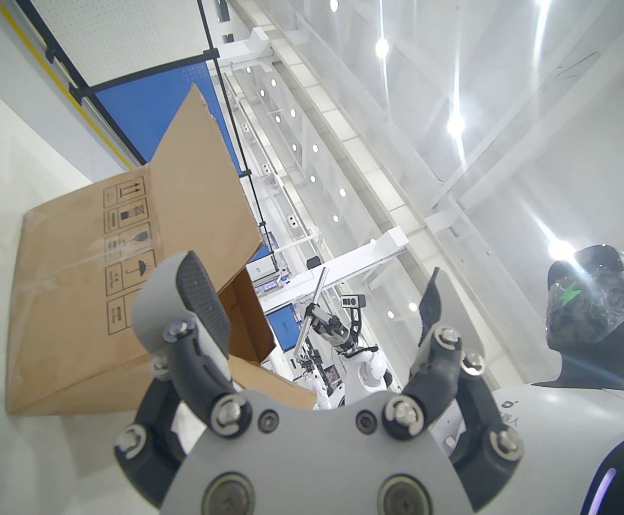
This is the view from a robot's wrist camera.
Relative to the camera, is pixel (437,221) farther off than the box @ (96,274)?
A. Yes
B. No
A
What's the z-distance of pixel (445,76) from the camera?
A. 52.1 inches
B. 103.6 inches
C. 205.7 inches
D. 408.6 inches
C
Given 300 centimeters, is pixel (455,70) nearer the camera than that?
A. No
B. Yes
A
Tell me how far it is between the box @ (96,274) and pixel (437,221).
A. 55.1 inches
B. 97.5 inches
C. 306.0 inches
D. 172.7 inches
C
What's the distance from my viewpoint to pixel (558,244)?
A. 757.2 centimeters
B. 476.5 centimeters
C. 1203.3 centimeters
B
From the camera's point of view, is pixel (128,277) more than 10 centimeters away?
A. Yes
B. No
A
